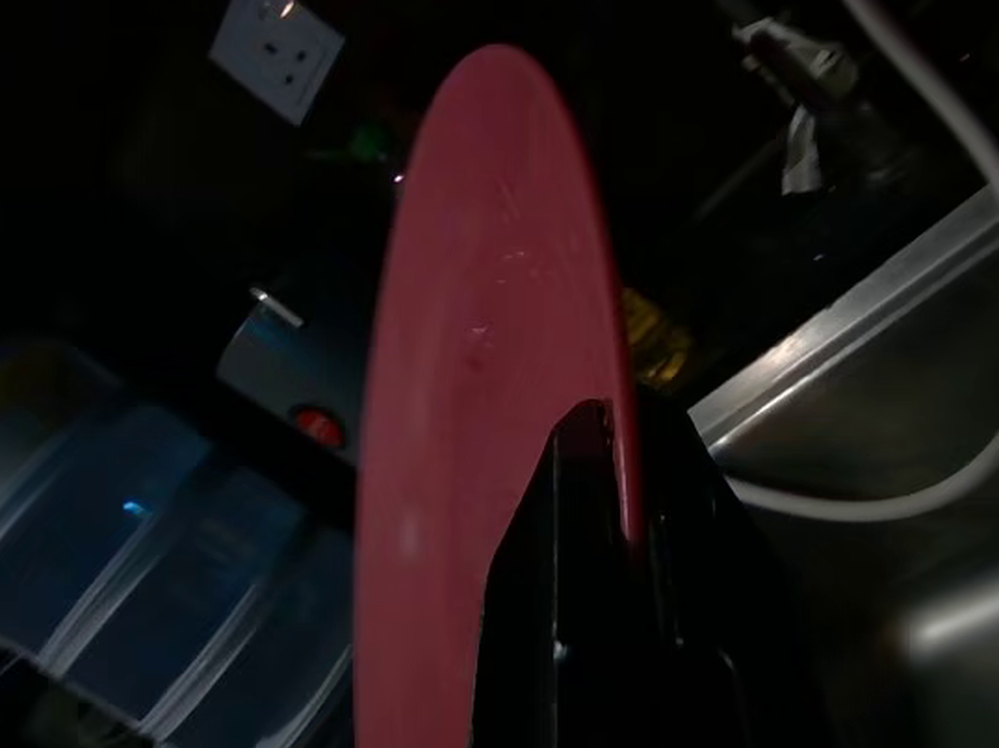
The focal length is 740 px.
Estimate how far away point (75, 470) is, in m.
0.589
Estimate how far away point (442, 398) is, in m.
0.215
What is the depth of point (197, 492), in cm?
64.2
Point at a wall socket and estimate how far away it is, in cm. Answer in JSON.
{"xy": [275, 47], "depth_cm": 53.3}
